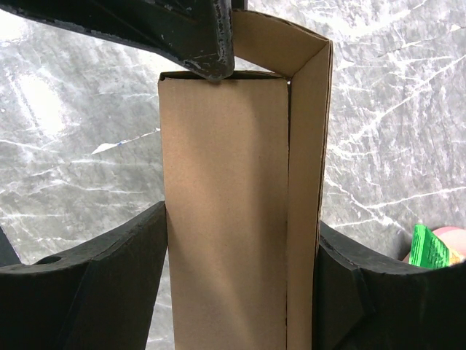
Which way should the gripper move sideways to get away from the green packet, left or right?

Left

Reply with right or left: which side of the green packet is the cardboard at [243, 136] on in the image?

Left

depth check: moving the cardboard at [243, 136] to the green packet, does it go closer to the camera or farther from it?

Farther

From what you can see on screen, is the green packet up or down from the cardboard at [243, 136]?

Down

